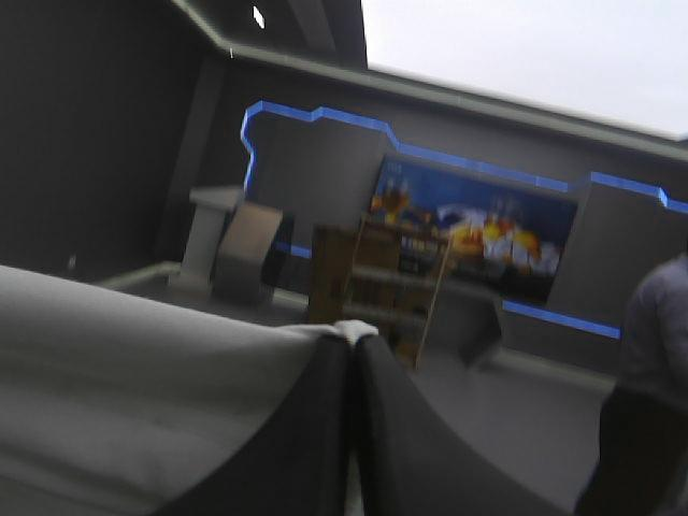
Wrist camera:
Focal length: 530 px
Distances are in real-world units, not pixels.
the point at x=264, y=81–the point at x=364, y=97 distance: 24.8 inches
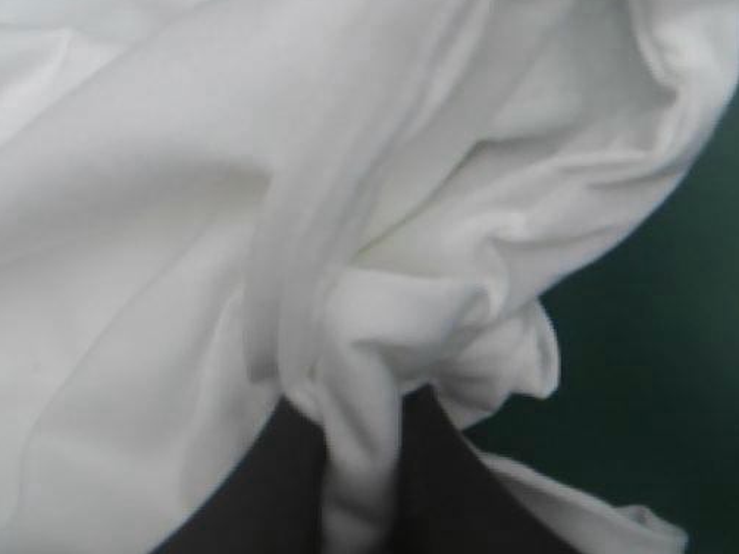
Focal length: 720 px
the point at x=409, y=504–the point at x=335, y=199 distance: 2.1 inches
